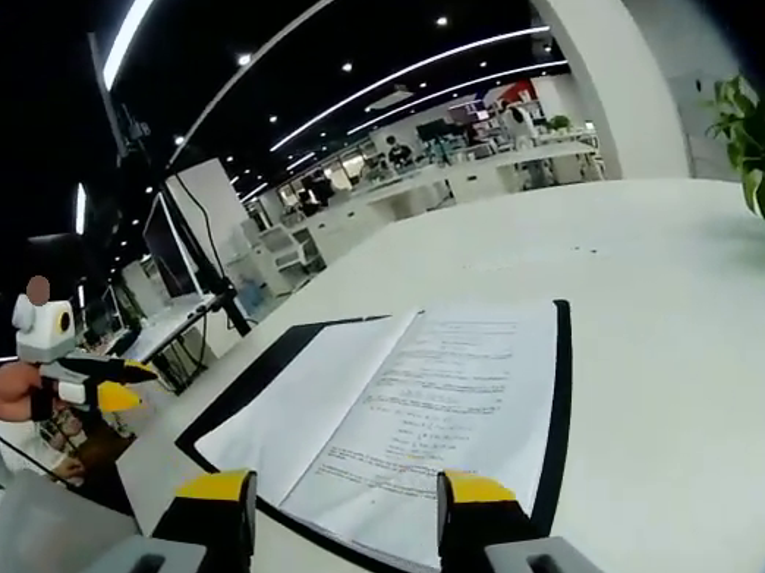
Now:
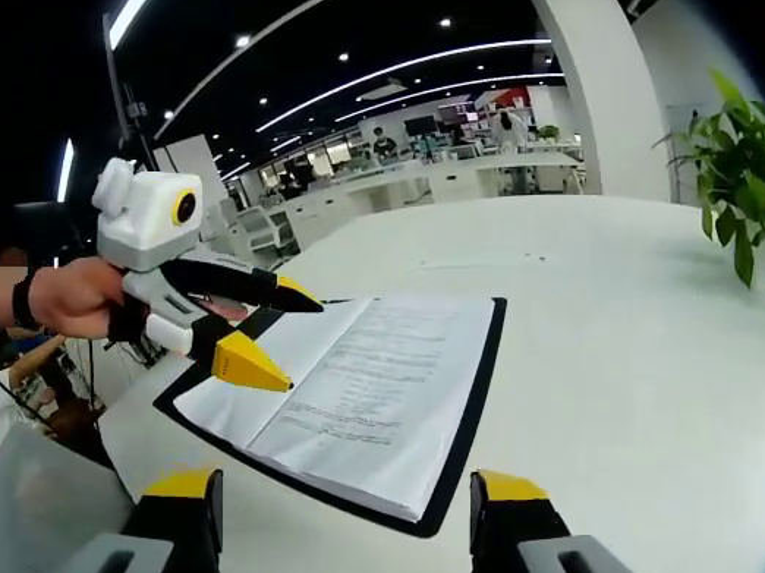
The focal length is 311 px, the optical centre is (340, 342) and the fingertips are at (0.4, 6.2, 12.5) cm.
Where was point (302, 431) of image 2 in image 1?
[349, 485]
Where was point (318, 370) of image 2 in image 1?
[362, 403]
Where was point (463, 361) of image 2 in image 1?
[536, 380]
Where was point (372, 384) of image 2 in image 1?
[431, 420]
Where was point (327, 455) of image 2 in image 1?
[383, 517]
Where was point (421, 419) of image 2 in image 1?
[498, 464]
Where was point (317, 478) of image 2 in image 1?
[372, 549]
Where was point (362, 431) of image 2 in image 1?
[425, 484]
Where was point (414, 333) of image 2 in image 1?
[472, 351]
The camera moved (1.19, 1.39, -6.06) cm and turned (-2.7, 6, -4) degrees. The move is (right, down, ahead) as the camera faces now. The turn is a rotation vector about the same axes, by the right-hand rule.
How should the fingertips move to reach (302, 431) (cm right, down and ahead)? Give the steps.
Match in image 1: (349, 485)
Lens distortion: too large to triangulate
Estimated depth ~ 28.6 cm
Right of the camera ~ -3.6 cm
Down from the camera ~ 8.5 cm
From the fingertips = (right, down, depth) - fingertips = (-3.6, 8.5, 28.6) - (0.4, 6.2, 12.5) = (-4.0, 2.3, 16.1) cm
Would the fingertips close on that exact spot? no
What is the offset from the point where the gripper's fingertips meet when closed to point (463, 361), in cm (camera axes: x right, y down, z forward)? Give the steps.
Match in image 1: (536, 380)
Lens distortion: too large to triangulate
Estimated depth ~ 29.6 cm
Right of the camera ~ 12.5 cm
Down from the camera ~ 1.9 cm
From the fingertips = (right, down, depth) - fingertips = (12.5, 1.9, 29.6) - (0.4, 6.2, 12.5) = (12.1, -4.3, 17.1) cm
Would the fingertips close on that exact spot? no
